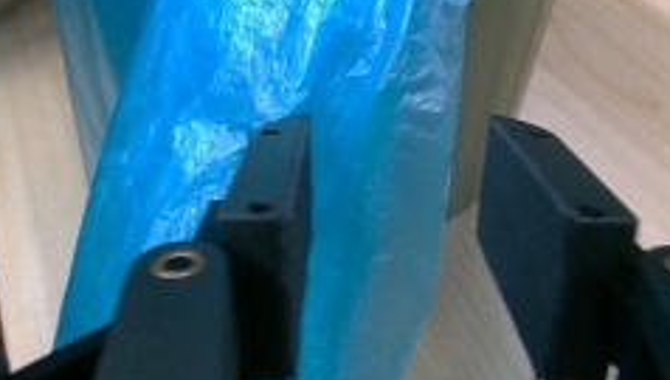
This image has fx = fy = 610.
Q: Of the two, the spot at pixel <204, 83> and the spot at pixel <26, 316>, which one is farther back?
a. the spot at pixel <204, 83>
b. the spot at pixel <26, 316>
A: b
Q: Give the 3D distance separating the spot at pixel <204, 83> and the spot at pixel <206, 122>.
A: 0.009 metres
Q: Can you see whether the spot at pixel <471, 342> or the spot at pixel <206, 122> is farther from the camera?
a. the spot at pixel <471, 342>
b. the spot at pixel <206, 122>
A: a
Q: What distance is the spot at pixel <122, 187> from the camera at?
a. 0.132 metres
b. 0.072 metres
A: a
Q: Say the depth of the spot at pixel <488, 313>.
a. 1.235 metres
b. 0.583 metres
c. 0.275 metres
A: c
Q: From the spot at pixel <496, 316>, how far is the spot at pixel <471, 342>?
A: 0.016 metres
